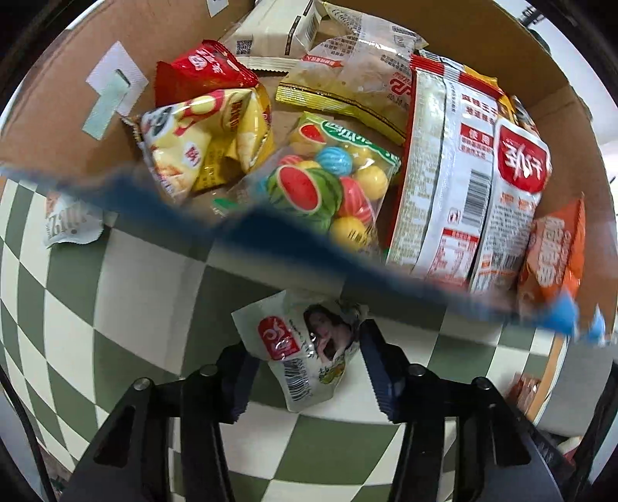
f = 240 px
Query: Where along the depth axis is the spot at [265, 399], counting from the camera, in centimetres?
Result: 13.0 cm
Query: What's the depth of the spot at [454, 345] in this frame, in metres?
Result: 0.151 m
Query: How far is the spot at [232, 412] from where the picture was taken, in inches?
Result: 2.6 in
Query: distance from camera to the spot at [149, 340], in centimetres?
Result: 12.1 cm
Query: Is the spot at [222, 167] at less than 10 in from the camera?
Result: yes
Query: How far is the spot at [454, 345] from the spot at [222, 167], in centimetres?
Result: 20.1 cm
